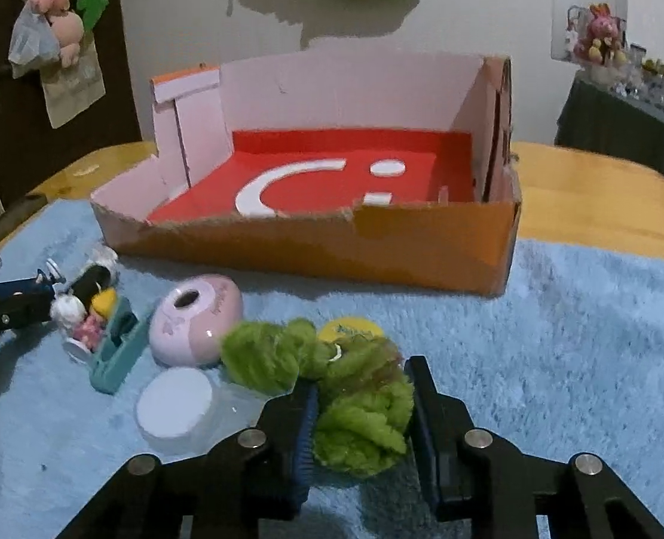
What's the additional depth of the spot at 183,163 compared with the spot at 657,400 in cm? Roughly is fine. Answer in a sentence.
How much farther the spot at 183,163 is than the spot at 657,400 from the camera: 22 centimeters.
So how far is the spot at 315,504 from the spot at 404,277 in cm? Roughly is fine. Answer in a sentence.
From the spot at 315,504 to the spot at 404,277 it is 12 centimeters.
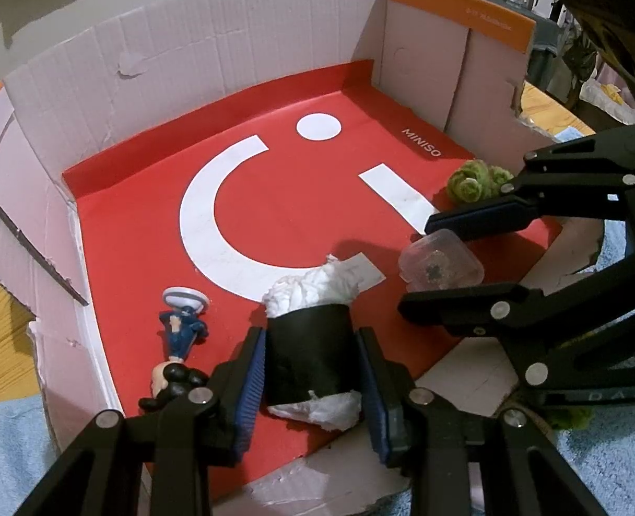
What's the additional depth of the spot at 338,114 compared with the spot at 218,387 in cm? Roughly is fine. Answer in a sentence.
How much farther the spot at 338,114 is than the spot at 218,387 from the camera: 14 centimeters.
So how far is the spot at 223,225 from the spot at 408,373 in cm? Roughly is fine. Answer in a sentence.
From the spot at 223,225 to the spot at 408,373 it is 12 centimeters.
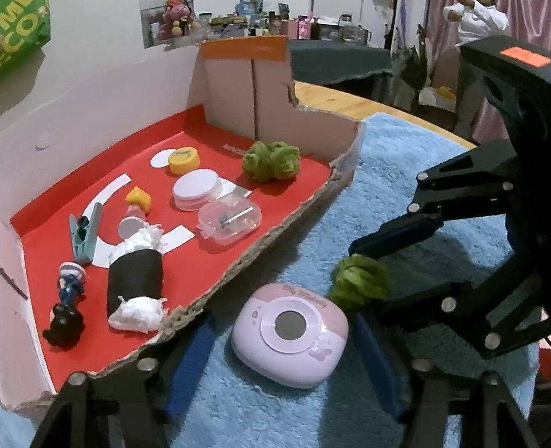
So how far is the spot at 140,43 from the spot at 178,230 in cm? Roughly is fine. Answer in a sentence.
From the spot at 140,43 to the spot at 178,230 it is 124 centimeters.
